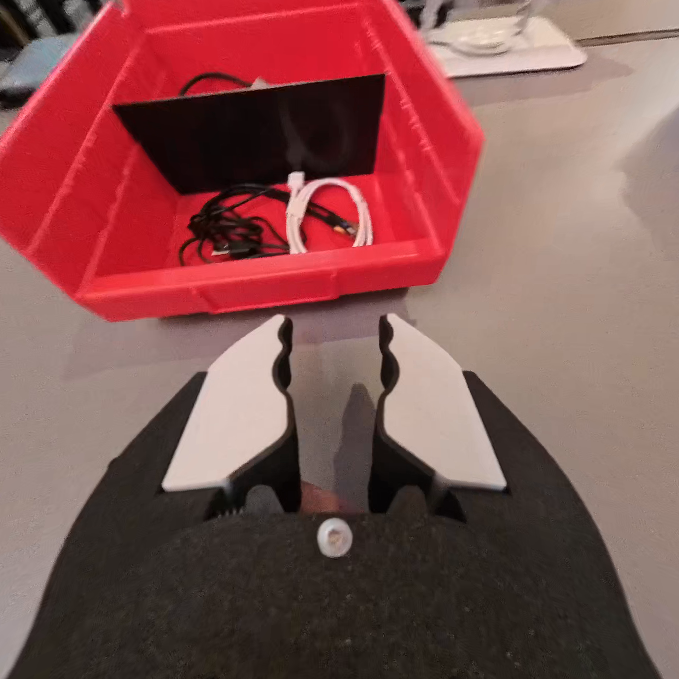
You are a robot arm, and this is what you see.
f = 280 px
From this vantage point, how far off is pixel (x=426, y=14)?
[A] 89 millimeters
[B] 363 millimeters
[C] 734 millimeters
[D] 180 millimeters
B
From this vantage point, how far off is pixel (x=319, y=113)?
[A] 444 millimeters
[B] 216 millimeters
B
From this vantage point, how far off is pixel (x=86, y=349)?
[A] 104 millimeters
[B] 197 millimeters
B
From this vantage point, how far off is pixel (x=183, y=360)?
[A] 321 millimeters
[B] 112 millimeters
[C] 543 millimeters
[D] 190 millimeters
D
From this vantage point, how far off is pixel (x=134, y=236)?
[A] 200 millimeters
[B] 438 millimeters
A
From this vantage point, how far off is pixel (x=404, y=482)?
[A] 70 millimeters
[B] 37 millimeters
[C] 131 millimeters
A
